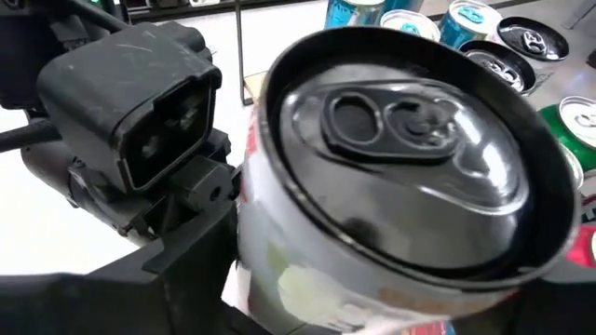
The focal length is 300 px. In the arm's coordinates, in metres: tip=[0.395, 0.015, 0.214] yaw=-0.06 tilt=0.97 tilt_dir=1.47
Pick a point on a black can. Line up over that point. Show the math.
Black can: pixel (506, 64)
Spot straight below the gripper: (326, 219)
Error right in the picture ~ 0.138 m
Error up in the picture ~ 0.135 m
Picture right, in the arm's axes = (cos(yaw), sin(yaw)) = (cos(-0.06), sin(-0.06)) = (0.998, -0.060)
Picture up, in the arm's axes = (-sin(yaw), cos(yaw)) = (0.060, 0.998)
Move = error right * picture right + error up * picture up = 0.138 * (0.998, -0.060) + 0.135 * (0.060, 0.998) = (0.146, 0.126) m
Target = tip + move = (0.395, 0.015) + (0.146, 0.126) = (0.541, 0.141) m
Length of the move = sqrt(0.146**2 + 0.126**2) = 0.193 m
Lined up before the move (within 0.02 m)? 0.193 >= 0.02, so no
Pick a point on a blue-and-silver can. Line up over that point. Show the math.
Blue-and-silver can: pixel (367, 17)
Spot straight below the gripper: (326, 219)
Error right in the picture ~ 0.057 m
Error up in the picture ~ 0.231 m
Picture right, in the arm's axes = (cos(yaw), sin(yaw)) = (cos(-0.06), sin(-0.06)) = (0.998, -0.060)
Picture up, in the arm's axes = (-sin(yaw), cos(yaw)) = (0.060, 0.998)
Move = error right * picture right + error up * picture up = 0.057 * (0.998, -0.060) + 0.231 * (0.060, 0.998) = (0.071, 0.227) m
Target = tip + move = (0.395, 0.015) + (0.071, 0.227) = (0.466, 0.242) m
Length of the move = sqrt(0.071**2 + 0.227**2) = 0.238 m
Lined up before the move (within 0.02 m)? 0.238 >= 0.02, so no
